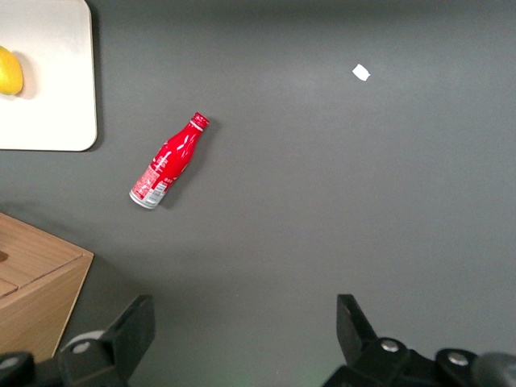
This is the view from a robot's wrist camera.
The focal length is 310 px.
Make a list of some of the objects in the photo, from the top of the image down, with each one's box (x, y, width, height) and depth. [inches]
white tray: [0, 0, 97, 151]; 21.1 in
white paper piece: [352, 64, 19, 17]; 21.4 in
red bottle: [130, 113, 79, 96]; 20.3 in
wooden box: [0, 213, 93, 148]; 18.4 in

